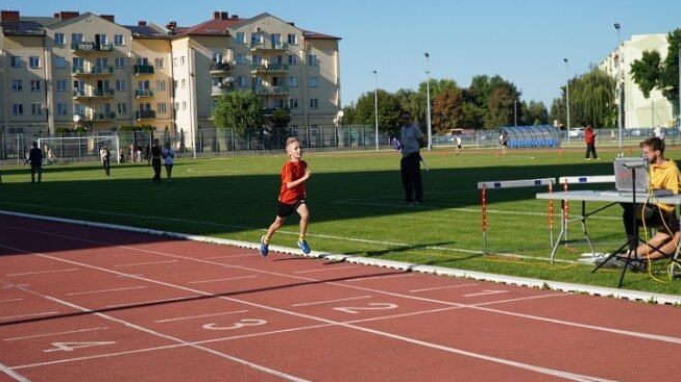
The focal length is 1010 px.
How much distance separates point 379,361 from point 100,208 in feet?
69.8

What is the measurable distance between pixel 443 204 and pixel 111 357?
16796mm

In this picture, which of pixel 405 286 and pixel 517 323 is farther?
pixel 405 286

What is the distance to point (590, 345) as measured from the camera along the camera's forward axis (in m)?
9.06

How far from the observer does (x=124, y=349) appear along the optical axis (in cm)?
933

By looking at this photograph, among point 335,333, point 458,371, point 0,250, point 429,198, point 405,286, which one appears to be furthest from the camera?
point 429,198

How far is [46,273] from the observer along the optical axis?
1510 cm

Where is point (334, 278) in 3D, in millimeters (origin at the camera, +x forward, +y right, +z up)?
(13716, -85, -1187)

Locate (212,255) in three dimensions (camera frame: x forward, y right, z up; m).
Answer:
(16.71, -2.12, -1.07)

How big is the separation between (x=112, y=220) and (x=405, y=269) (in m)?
12.1

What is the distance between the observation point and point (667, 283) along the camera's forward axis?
475 inches

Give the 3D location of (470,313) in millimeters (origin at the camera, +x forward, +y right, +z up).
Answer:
(10750, 1380, -1303)

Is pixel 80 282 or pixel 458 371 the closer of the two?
pixel 458 371

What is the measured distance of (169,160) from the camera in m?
44.0

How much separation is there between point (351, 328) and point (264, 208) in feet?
54.3

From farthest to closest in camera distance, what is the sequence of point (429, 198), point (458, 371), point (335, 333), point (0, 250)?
1. point (429, 198)
2. point (0, 250)
3. point (335, 333)
4. point (458, 371)

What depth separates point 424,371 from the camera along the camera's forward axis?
26.9ft

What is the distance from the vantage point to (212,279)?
45.6ft

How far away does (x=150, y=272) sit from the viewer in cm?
1493

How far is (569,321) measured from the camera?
1020cm

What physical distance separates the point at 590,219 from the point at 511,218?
5.26ft

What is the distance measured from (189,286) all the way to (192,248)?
15.5 ft
